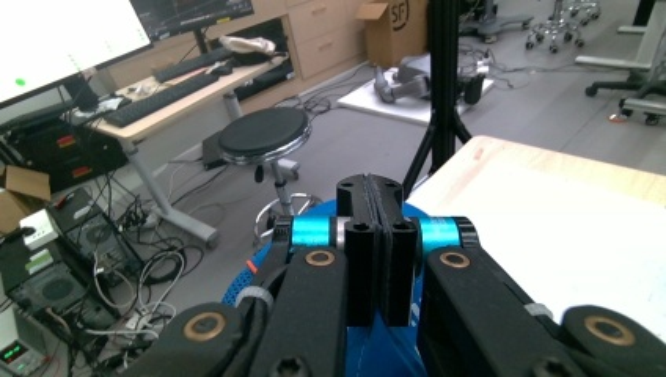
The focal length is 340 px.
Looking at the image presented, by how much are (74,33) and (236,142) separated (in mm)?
720

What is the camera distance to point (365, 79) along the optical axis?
2.867 m

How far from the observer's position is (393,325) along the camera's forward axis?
86mm

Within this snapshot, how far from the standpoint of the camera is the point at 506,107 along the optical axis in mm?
2087

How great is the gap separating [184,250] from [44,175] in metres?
1.313

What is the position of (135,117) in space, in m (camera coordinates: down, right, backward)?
(-0.244, -0.678, -1.171)

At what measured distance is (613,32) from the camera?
274.7cm

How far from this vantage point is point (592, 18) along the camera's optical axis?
3.064 m

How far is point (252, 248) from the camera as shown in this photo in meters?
1.497

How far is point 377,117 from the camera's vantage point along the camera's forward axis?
7.469 feet

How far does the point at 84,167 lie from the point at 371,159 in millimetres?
1902

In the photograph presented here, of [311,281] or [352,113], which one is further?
[352,113]

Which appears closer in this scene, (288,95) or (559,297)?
(559,297)

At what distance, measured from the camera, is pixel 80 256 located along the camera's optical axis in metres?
1.284

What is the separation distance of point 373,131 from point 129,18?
1.364 metres

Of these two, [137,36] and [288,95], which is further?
[288,95]

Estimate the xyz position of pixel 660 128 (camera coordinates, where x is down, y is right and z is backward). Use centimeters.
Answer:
(-29.1, 161.4, -165.9)
